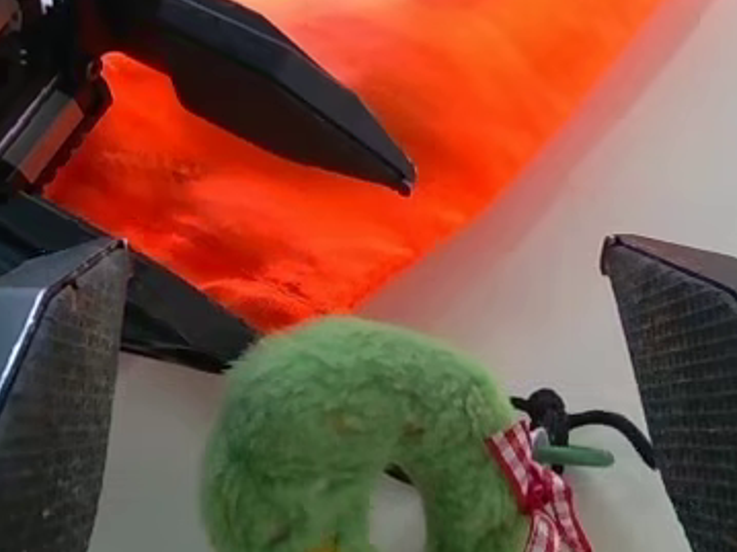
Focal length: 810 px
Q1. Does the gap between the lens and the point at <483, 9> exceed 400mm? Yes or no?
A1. No.

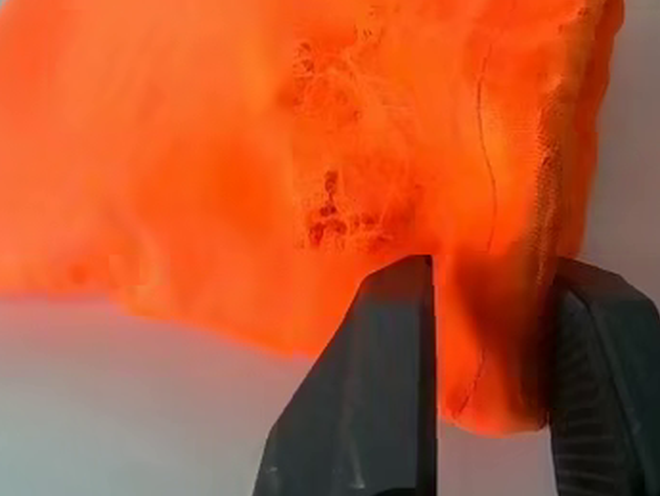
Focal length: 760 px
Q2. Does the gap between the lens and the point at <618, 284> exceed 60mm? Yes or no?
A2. Yes.

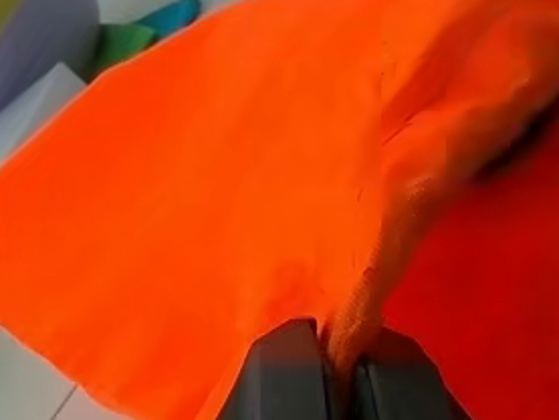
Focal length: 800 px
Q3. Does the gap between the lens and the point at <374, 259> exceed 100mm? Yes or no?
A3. No.

